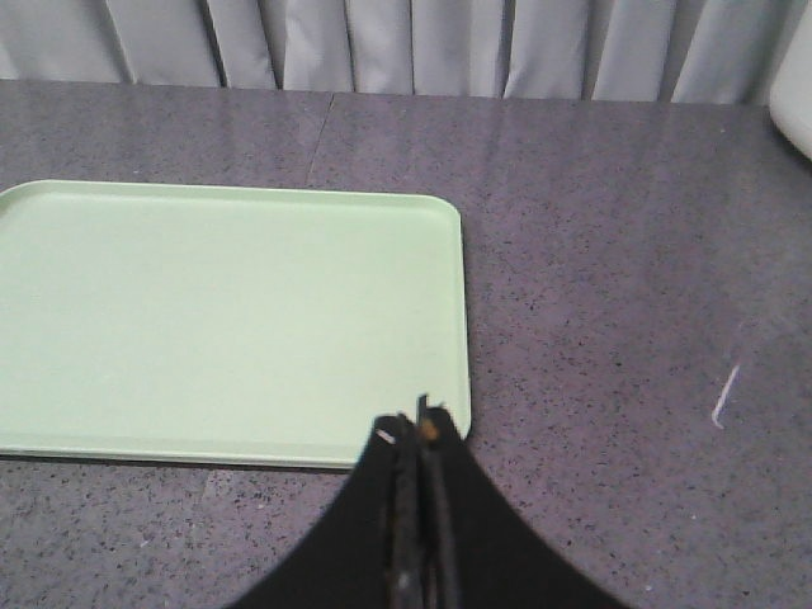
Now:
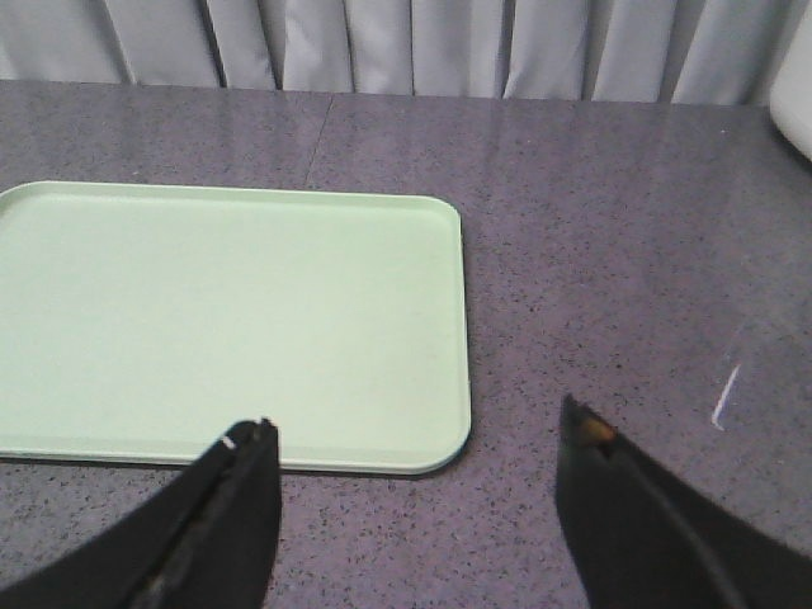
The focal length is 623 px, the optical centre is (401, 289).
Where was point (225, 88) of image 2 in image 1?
[225, 87]
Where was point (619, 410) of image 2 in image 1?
[619, 408]
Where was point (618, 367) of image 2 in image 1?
[618, 365]
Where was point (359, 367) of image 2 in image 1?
[360, 365]
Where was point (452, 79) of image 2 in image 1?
[452, 78]
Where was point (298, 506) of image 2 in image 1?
[299, 504]
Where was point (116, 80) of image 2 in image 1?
[116, 80]
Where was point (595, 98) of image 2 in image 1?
[595, 97]
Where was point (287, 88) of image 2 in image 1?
[287, 87]
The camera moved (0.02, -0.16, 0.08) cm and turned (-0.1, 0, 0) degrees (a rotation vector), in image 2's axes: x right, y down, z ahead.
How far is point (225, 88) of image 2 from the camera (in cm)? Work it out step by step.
In image 1: (225, 87)
Lens distortion: small
With the camera's turn undone = (225, 87) rotated by (0.1, 0, 0) degrees = (225, 86)
Parallax in y = 86 − 88 = -2 px, too small to triangulate
Estimated depth ≈ 71.8 cm
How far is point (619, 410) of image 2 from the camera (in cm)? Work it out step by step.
In image 1: (619, 408)
Lens distortion: small
With the camera's turn undone = (619, 408) rotated by (0.1, 0, 0) degrees = (619, 407)
Parallax in y = 407 − 410 = -3 px, too small to triangulate
Estimated depth ≈ 36.7 cm
